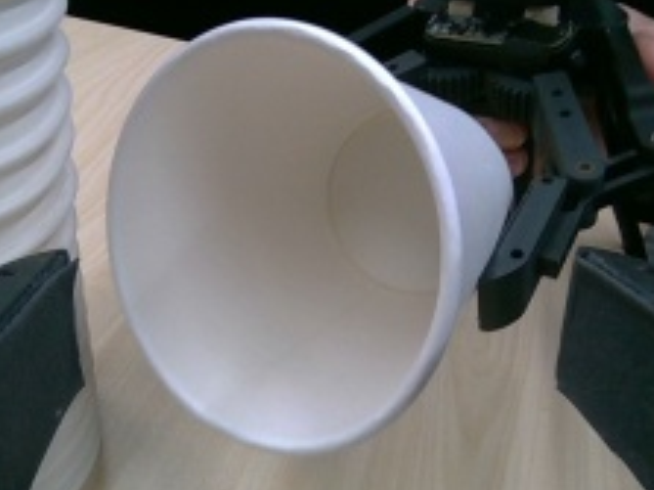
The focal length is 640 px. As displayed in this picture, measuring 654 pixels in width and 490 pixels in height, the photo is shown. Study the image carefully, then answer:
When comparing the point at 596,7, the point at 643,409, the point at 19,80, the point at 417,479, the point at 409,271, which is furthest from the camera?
the point at 417,479

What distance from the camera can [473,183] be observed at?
0.120 meters

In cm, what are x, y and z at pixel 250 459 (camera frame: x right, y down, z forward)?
(-2.9, 8.0, 23.6)

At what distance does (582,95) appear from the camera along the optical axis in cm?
20.5

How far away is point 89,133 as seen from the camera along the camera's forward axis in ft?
1.351

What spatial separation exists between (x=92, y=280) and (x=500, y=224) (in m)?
0.211

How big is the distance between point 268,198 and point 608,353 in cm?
10.6

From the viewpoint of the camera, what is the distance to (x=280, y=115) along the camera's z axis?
0.154 m

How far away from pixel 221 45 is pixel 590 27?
0.441 ft

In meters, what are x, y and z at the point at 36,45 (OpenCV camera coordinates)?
(-0.063, -0.044, 0.132)

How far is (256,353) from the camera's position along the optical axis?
15.3 centimetres

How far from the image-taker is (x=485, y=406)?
0.277 m

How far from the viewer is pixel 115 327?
276 millimetres

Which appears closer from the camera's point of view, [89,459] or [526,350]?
[89,459]

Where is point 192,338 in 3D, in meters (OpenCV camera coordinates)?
(-0.032, 0.022, 0.146)

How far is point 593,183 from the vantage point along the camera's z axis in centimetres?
16.9

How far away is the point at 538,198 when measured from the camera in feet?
0.552

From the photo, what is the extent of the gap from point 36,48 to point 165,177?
40 mm

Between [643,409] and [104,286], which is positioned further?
[104,286]

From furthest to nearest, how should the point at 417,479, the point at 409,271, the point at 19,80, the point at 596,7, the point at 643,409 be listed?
the point at 417,479
the point at 596,7
the point at 409,271
the point at 19,80
the point at 643,409

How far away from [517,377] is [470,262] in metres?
0.196

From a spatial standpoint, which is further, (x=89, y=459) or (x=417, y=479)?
(x=417, y=479)

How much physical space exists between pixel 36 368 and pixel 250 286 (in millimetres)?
88
